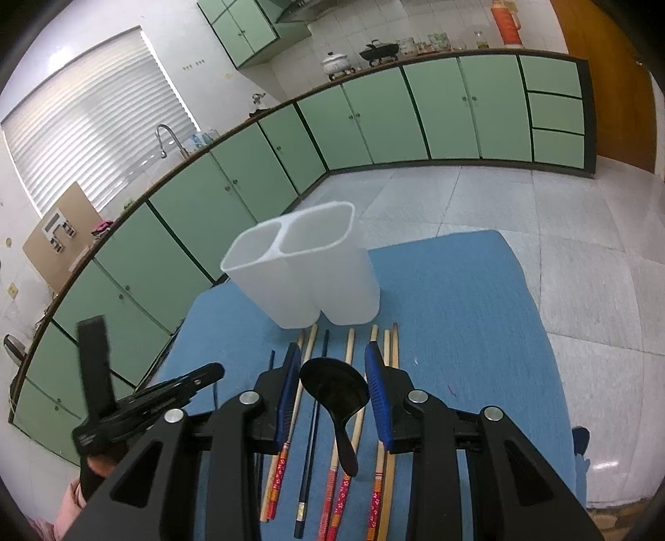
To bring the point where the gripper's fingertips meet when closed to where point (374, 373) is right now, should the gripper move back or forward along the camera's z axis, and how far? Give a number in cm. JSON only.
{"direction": "back", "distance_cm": 3.5}

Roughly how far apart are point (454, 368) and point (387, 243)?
100.7 centimetres

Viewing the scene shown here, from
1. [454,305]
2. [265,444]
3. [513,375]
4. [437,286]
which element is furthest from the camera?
[437,286]

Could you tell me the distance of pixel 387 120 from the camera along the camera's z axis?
144.7cm

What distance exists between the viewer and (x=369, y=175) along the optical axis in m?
1.81

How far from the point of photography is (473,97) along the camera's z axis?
1006mm

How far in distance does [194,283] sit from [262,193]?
750mm

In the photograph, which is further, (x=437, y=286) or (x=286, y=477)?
(x=437, y=286)

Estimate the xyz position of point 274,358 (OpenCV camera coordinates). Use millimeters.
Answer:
(-73, 95, 308)

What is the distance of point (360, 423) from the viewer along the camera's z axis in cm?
20.9

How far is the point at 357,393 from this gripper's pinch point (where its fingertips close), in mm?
26

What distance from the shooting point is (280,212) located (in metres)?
1.77

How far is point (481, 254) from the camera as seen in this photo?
0.29m

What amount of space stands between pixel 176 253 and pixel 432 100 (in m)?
1.76

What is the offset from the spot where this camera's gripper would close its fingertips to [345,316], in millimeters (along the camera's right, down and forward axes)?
(14, 1, 152)

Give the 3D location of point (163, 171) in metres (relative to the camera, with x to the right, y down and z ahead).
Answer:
(-1.251, -0.825, 1.453)

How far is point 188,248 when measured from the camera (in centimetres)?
130.3

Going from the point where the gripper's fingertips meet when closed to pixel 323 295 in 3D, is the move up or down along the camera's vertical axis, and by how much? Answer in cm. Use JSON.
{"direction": "up", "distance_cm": 2.4}

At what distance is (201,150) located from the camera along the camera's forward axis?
1226 millimetres

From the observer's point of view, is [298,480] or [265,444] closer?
[265,444]

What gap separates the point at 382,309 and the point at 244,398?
0.24 metres

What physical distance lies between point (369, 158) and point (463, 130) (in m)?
0.78

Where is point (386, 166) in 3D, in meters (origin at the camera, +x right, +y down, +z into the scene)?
(0.411, -0.886, 1.773)

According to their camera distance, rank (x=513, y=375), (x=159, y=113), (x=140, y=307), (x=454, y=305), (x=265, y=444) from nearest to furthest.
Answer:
(x=265, y=444) < (x=513, y=375) < (x=454, y=305) < (x=140, y=307) < (x=159, y=113)

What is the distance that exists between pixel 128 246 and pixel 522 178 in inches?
87.94

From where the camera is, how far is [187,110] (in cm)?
146.1

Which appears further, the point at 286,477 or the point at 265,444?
the point at 286,477
